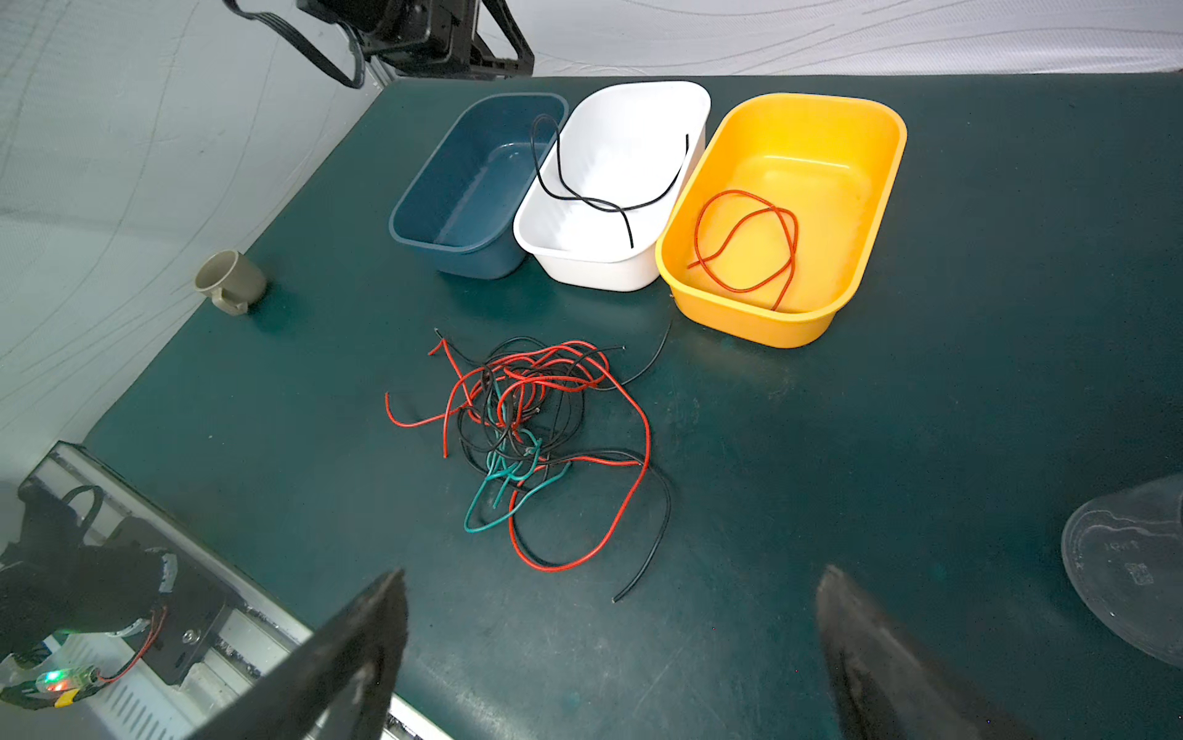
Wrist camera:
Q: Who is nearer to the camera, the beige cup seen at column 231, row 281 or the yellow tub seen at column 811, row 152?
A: the yellow tub
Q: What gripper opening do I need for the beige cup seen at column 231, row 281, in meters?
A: 0.082 m
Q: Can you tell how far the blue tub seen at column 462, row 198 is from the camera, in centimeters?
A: 56.5 cm
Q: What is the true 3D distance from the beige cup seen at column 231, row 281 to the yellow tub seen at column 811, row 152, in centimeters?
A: 71.8 cm
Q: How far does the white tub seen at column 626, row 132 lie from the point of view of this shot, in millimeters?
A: 528 mm
